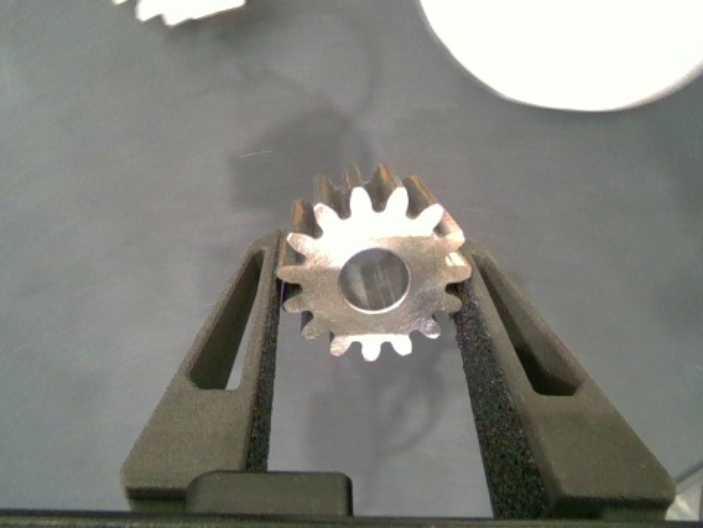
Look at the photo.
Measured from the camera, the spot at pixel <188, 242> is 20.7 cm away.
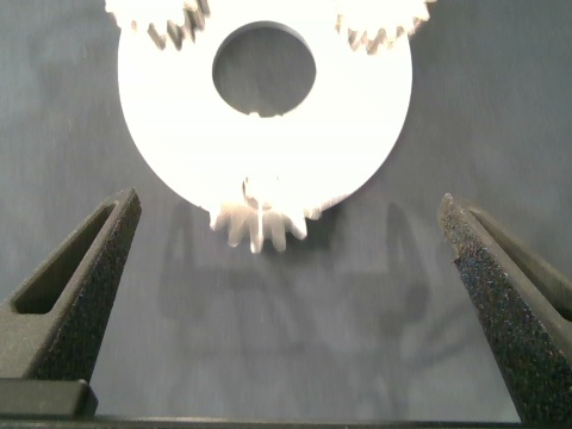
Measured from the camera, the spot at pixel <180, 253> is 18.9 cm away.
